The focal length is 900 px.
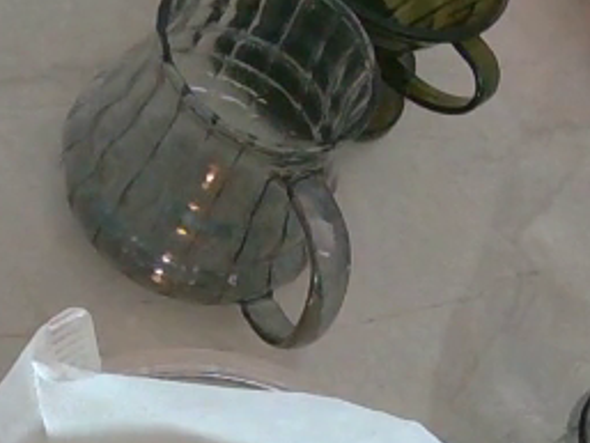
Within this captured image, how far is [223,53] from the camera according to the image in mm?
368

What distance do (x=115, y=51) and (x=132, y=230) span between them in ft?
0.35

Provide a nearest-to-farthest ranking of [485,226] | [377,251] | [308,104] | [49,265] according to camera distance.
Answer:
1. [49,265]
2. [308,104]
3. [377,251]
4. [485,226]

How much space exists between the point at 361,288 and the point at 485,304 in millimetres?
62

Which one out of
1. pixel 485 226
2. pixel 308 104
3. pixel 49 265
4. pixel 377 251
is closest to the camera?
pixel 49 265

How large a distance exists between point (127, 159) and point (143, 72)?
0.097 ft

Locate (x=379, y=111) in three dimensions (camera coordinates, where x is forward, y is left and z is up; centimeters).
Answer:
(41.6, -3.8, 4.8)

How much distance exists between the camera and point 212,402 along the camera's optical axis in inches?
5.65

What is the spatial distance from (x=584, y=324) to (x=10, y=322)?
0.26 metres

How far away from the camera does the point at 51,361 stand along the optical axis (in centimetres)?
13.3

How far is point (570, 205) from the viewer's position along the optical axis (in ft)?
1.50

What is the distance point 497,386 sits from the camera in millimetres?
389

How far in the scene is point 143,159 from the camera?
0.31 meters

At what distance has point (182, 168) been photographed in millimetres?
299

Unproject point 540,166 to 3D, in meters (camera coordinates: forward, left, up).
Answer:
(0.464, -0.122, 0.026)

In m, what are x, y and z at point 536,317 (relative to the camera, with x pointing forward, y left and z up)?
(0.416, -0.110, -0.045)

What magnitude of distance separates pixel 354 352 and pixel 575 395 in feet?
0.36

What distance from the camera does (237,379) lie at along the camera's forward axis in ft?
1.12

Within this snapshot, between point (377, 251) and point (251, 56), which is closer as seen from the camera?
point (251, 56)

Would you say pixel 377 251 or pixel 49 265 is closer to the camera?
pixel 49 265

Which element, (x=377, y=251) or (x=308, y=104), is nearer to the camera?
(x=308, y=104)

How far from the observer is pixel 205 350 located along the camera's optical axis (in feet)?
1.12

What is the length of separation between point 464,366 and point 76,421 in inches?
10.74
